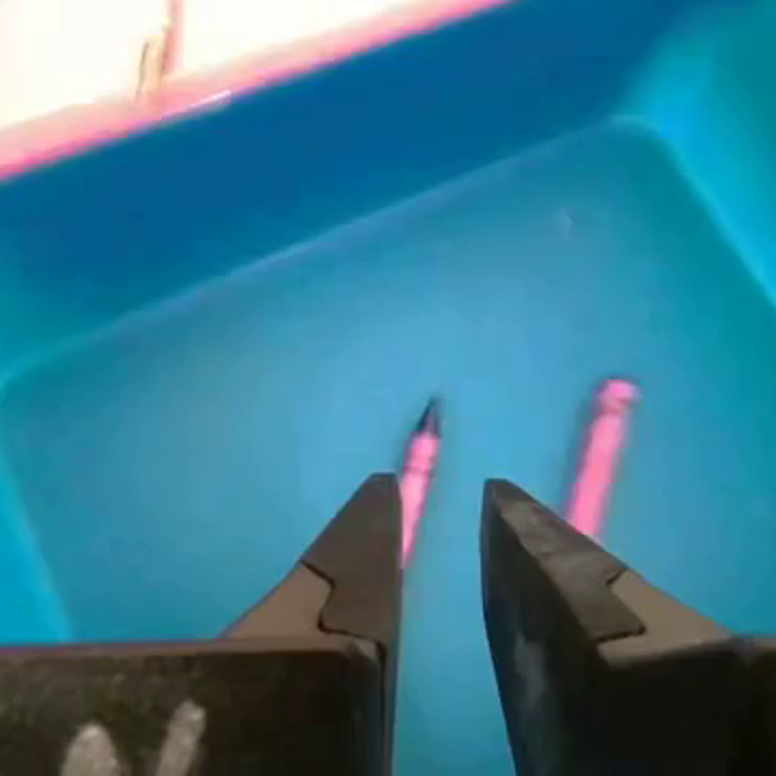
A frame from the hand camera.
Say the depth of the pink crayon at 615,399. Give it in m. No need to be exact. Answer in JSON. -> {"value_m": 0.21}
The pink crayon at 615,399, left or right of the fingertips, and how much (m)? No need to be exact. Answer in JSON. Use signs: + is left. -> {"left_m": -0.06}
